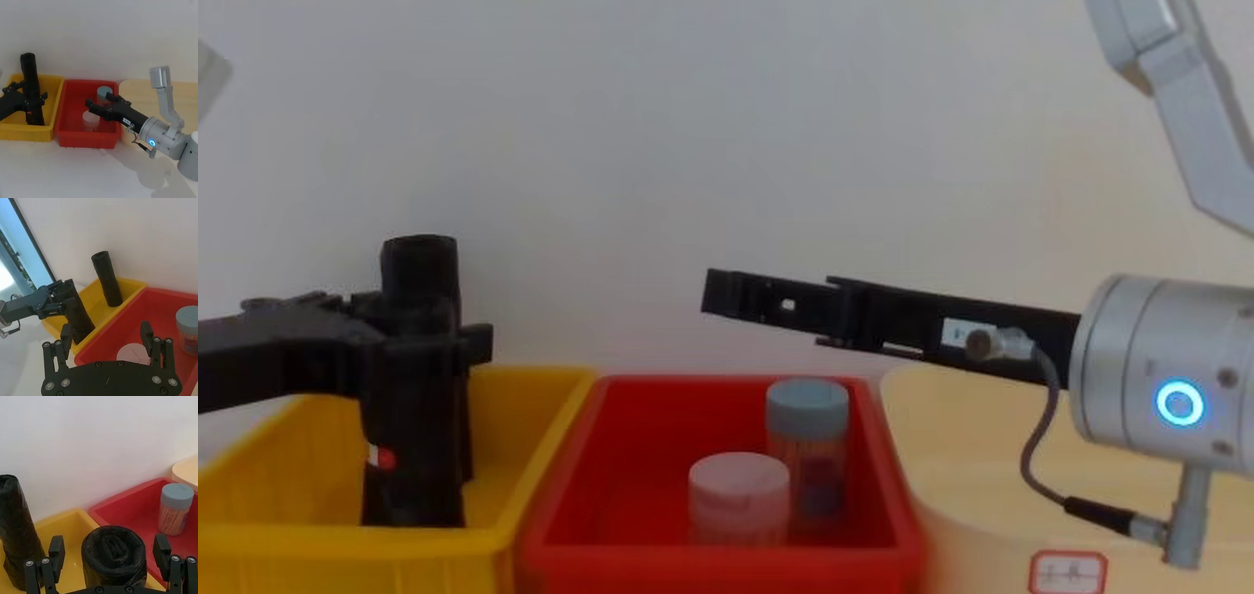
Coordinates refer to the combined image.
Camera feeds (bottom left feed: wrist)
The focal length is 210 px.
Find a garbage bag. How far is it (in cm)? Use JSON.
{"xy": [114, 554], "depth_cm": 13.6}
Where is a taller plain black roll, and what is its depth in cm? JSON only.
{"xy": [7, 529], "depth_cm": 24.3}
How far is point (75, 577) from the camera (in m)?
0.32
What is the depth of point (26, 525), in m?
0.26
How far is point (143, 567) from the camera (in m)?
0.13
